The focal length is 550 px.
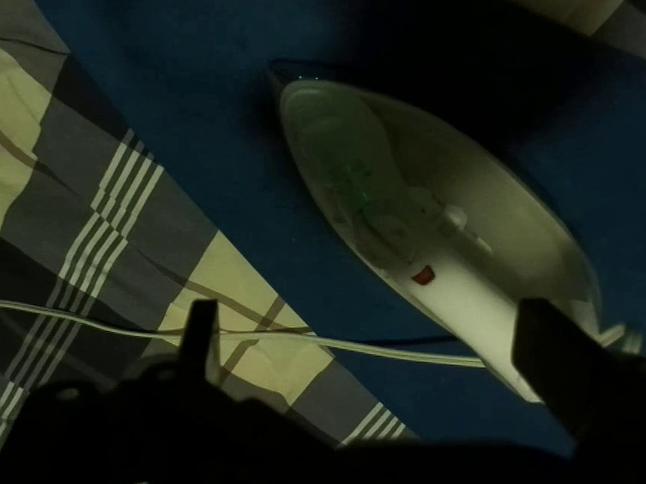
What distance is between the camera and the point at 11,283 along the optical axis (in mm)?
473

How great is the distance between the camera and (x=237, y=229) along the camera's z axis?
0.428 meters

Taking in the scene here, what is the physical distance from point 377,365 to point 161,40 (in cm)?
31.6

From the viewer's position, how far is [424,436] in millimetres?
528

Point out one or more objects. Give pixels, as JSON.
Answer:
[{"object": "white cord", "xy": [82, 321]}]

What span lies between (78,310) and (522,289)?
1.202 ft

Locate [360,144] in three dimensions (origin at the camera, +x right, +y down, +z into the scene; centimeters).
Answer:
(2.0, -5.4, 30.8)

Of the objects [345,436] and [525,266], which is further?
[345,436]

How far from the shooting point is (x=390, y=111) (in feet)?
1.106

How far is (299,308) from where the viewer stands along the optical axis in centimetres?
46.2

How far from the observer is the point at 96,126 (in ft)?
1.317

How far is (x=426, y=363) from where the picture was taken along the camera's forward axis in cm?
48.6

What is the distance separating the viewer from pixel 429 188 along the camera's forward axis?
350 mm

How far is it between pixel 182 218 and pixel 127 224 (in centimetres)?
4.8

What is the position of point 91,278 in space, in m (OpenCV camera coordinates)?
(-0.201, 0.031, 0.462)

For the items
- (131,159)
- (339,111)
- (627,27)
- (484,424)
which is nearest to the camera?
(339,111)

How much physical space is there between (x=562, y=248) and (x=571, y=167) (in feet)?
0.197

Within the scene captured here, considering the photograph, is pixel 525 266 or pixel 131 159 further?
pixel 131 159
